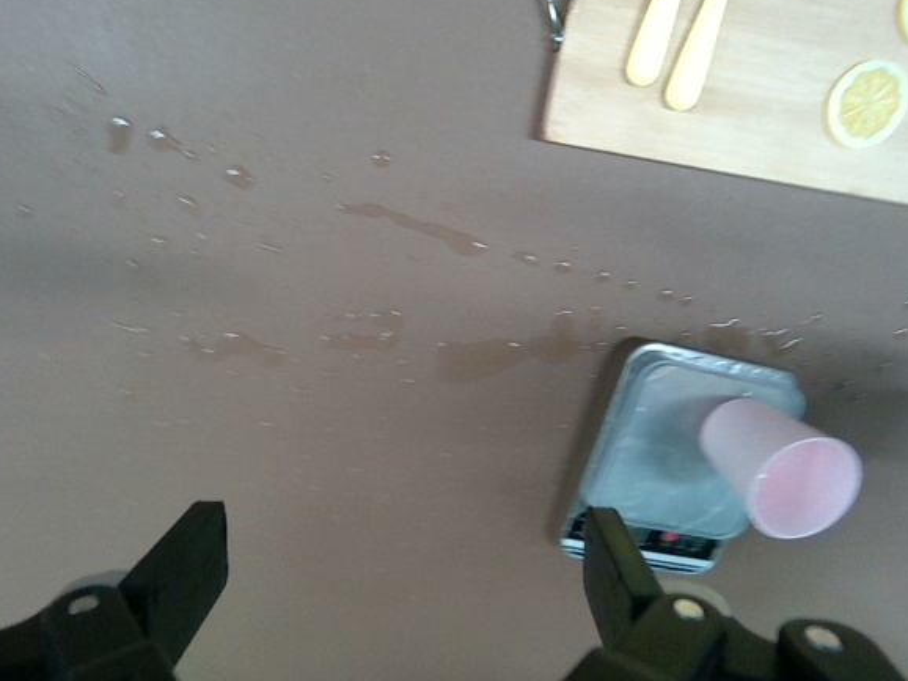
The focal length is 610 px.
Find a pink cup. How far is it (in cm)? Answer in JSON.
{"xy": [794, 475], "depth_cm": 39.4}
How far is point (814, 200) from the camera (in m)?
0.463
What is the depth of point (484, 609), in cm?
56.3
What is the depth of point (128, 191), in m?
0.417
